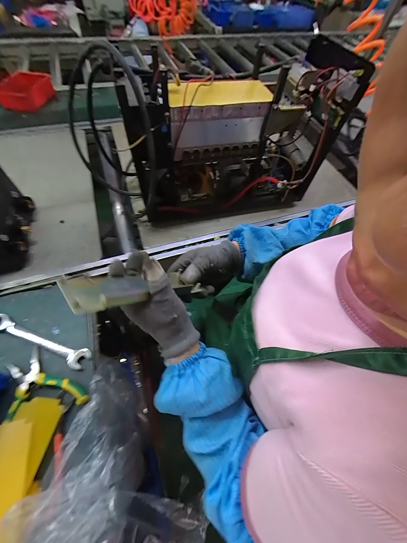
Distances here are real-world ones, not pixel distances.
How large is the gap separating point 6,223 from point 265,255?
54.1cm

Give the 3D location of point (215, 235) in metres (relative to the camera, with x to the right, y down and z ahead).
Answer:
(0.032, -0.098, 0.574)

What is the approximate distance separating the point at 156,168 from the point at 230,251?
0.867 feet

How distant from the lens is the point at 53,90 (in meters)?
0.804

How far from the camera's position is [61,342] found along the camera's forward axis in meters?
0.404

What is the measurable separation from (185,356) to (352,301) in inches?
7.41

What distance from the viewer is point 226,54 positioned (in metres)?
1.398

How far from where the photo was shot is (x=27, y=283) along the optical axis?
476mm

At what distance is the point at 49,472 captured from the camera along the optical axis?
0.999 feet

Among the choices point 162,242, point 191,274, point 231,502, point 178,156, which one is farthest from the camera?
point 162,242

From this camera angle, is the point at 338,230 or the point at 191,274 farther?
the point at 191,274

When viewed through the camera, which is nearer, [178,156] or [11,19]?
[178,156]

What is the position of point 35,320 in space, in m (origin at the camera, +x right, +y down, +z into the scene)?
(-0.327, 0.095, 0.419)

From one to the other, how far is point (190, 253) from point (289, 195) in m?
0.393

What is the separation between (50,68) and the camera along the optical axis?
1.245 m

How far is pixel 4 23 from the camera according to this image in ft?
3.570

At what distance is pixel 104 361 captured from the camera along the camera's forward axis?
69.2 centimetres

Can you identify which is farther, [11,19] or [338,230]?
[11,19]

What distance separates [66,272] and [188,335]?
0.378 meters

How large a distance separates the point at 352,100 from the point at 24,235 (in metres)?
0.766

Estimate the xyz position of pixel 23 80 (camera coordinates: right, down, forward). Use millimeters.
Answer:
(-634, -674, 757)

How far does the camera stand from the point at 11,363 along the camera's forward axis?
0.374 metres

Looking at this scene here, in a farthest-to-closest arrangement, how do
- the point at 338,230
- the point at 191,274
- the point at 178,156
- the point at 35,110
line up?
the point at 35,110, the point at 178,156, the point at 191,274, the point at 338,230
